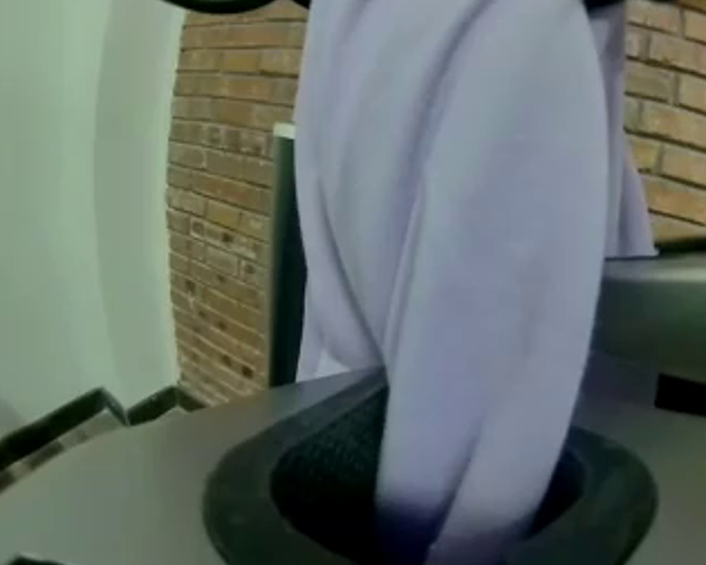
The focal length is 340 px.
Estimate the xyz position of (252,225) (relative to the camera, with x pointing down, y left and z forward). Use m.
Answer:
(-0.122, 0.226, 0.746)

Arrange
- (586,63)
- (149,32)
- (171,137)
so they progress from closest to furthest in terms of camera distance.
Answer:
1. (586,63)
2. (149,32)
3. (171,137)

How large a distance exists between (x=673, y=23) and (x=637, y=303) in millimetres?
588

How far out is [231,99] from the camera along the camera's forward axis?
2.191 ft

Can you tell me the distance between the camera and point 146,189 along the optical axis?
0.81 metres

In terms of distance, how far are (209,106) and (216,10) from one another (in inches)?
27.47

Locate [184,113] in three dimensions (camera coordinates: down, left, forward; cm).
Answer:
(-39.6, 43.1, 74.4)

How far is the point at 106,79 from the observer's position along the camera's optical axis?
0.61m

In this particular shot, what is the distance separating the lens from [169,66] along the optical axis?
0.71 meters

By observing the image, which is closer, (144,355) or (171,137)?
(171,137)

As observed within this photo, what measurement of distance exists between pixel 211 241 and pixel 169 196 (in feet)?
0.62

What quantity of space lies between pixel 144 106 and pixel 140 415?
894 mm

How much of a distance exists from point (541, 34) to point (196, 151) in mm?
851

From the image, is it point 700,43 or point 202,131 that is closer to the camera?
point 700,43

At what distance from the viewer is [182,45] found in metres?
0.69

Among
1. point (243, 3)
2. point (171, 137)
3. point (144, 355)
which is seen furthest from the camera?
point (144, 355)

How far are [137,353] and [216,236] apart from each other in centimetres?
45.9

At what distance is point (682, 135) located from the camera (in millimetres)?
328

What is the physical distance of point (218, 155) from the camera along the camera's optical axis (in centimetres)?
73.1

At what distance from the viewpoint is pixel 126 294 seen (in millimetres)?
868

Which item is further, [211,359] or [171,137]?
[211,359]

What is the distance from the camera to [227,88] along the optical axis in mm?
665

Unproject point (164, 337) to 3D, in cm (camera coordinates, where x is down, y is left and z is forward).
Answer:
(18.0, 57.1, 101.2)
